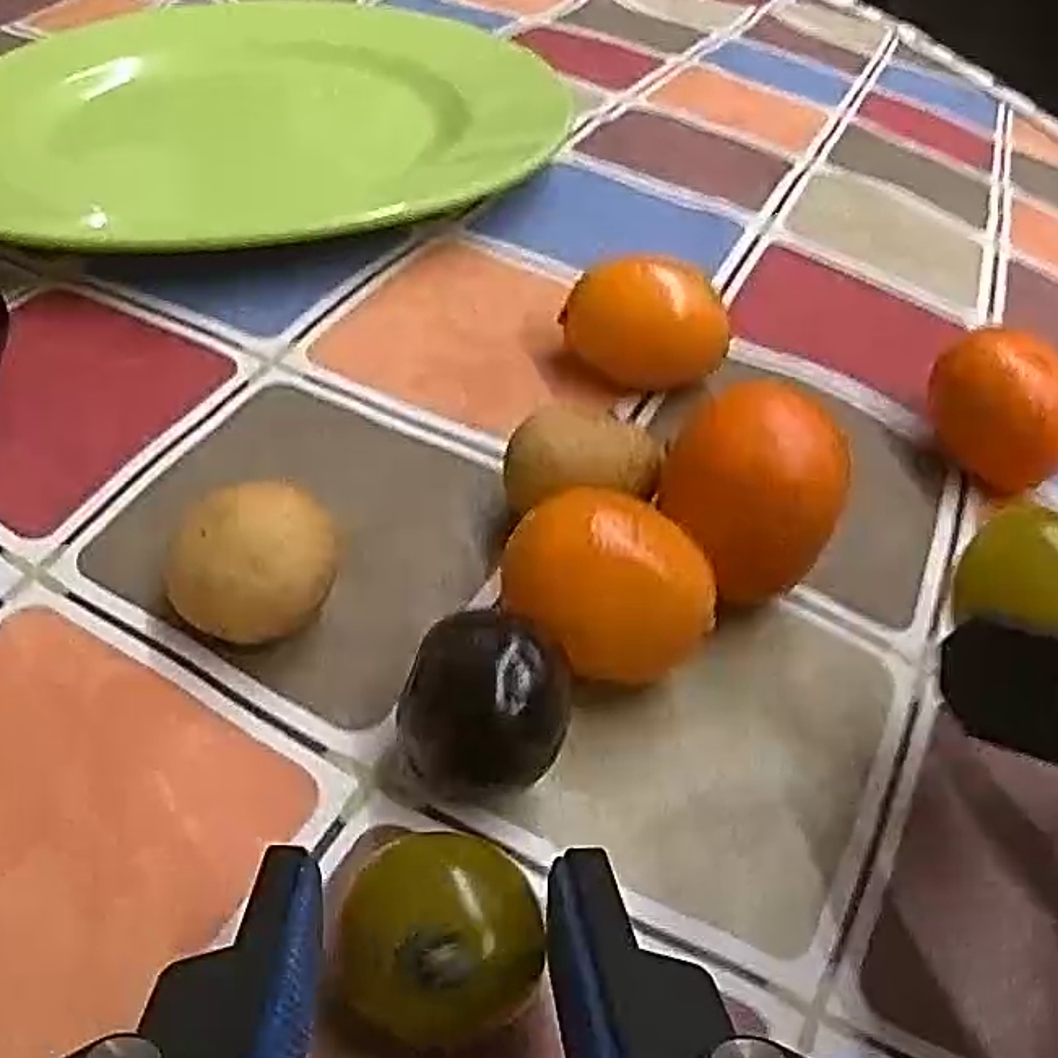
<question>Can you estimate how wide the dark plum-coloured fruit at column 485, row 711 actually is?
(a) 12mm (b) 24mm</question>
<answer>b</answer>
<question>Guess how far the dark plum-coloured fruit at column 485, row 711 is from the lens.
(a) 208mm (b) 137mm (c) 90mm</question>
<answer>b</answer>
